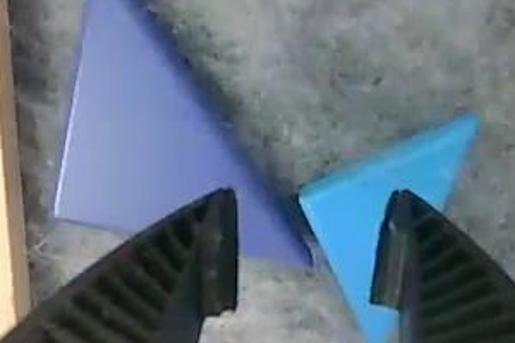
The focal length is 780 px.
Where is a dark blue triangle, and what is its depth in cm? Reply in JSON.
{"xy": [146, 146], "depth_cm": 13.6}
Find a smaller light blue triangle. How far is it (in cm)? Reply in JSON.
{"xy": [345, 201], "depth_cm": 14.0}
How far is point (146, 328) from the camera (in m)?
0.094
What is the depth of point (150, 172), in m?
0.137
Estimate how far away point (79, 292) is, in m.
0.097
